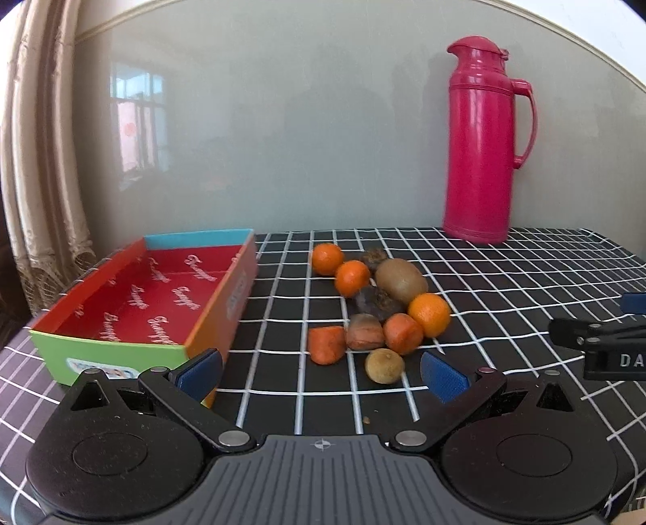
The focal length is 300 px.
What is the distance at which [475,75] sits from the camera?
0.378m

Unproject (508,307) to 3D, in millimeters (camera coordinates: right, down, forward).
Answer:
(210, 33, 297)

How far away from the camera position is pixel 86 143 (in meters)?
0.476

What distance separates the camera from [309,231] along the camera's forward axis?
0.592 m

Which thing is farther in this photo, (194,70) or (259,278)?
(194,70)

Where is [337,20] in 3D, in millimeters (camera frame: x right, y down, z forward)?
(26, -492, 417)

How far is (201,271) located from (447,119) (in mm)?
527

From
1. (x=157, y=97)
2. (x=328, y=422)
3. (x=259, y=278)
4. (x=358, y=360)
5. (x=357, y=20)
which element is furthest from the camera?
(x=157, y=97)

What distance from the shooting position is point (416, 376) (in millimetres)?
219

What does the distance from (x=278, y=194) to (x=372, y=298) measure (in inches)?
14.34

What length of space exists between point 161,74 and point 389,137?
48.2 cm

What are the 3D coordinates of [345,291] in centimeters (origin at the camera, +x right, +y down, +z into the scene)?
(2.3, 1.3, 32.1)

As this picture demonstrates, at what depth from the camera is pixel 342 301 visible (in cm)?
32.7

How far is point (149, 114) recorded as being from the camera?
0.474m

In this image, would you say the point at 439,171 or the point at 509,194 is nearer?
the point at 509,194

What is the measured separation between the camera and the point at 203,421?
65 mm

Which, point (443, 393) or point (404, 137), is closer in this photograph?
point (443, 393)

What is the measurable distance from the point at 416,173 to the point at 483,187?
14.2 centimetres

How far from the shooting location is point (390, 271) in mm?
296

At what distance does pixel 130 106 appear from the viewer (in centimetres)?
46.0

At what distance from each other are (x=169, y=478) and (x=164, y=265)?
0.402 metres

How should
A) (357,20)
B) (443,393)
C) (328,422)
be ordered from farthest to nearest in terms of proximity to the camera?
(357,20) > (328,422) > (443,393)

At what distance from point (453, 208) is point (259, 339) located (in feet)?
1.402
